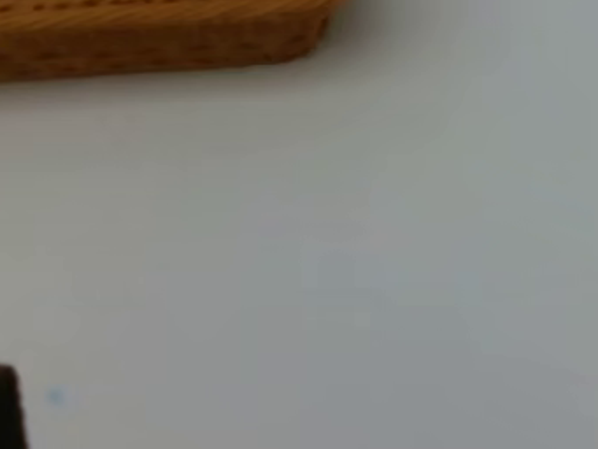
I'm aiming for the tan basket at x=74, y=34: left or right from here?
From what I can see, left.
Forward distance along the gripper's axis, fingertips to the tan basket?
The tan basket is 0.390m ahead.
